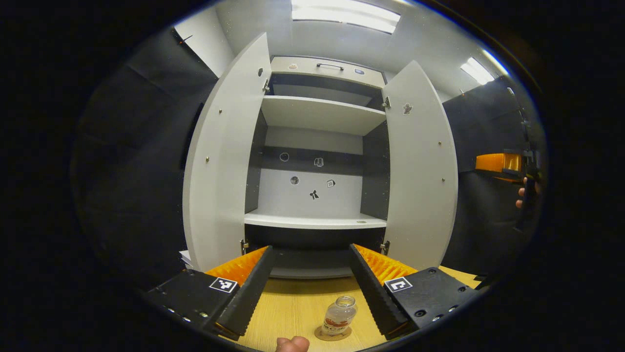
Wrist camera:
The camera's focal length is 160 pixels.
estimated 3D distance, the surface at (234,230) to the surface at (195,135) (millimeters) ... 245
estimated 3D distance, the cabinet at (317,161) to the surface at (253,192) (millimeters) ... 312
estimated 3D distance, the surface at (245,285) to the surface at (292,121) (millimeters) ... 654
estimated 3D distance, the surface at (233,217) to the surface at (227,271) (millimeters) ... 244
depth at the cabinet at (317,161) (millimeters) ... 684
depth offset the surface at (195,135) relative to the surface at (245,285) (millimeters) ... 88
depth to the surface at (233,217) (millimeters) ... 302
